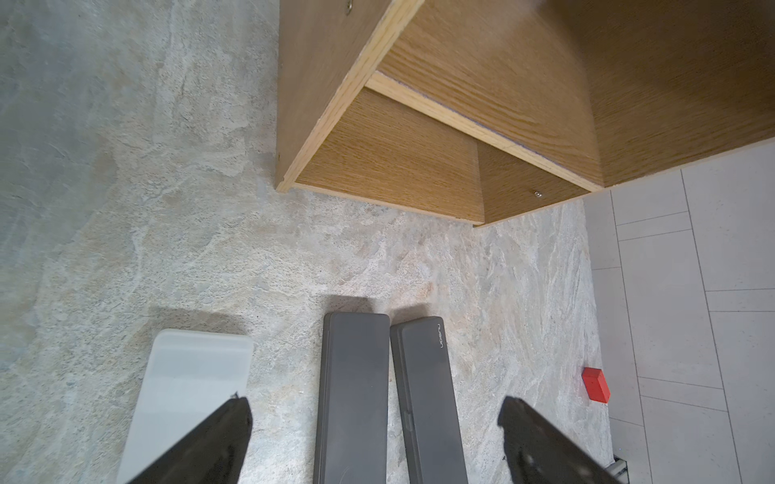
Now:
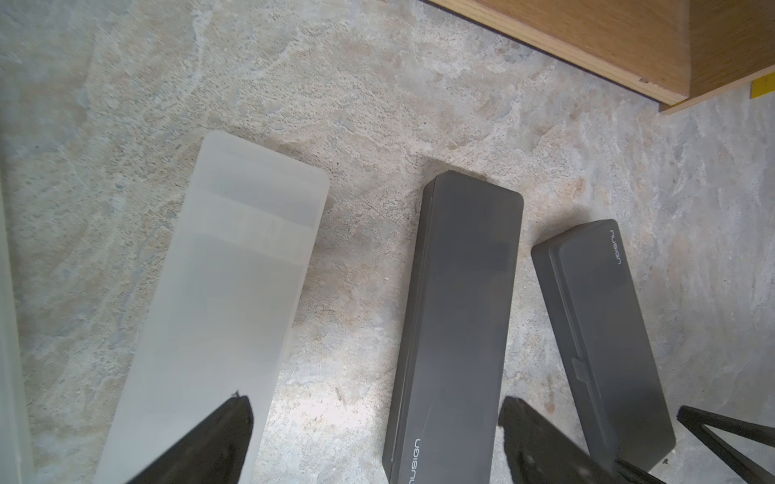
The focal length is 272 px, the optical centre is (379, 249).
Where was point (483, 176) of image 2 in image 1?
[365, 298]
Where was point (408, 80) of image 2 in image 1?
[306, 243]
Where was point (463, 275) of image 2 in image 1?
[354, 380]
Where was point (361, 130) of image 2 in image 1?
[273, 287]
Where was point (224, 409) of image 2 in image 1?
on the gripper
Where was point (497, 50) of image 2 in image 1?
[366, 209]
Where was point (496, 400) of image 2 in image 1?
[384, 461]
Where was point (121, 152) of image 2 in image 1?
[71, 355]
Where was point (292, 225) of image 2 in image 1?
[227, 384]
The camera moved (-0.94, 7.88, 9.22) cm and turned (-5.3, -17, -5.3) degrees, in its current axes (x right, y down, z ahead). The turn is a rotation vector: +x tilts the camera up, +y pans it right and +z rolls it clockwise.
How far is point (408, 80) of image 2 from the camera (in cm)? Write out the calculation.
Match in image 1: (306, 243)
Lens distortion: small, but non-square pixels can throw off triangulation
Depth by eye ≈ 19.4 cm
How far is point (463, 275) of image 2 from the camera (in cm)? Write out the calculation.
Match in image 1: (354, 380)
Lens distortion: small, but non-square pixels can throw off triangulation
Depth by eye ≈ 17.6 cm
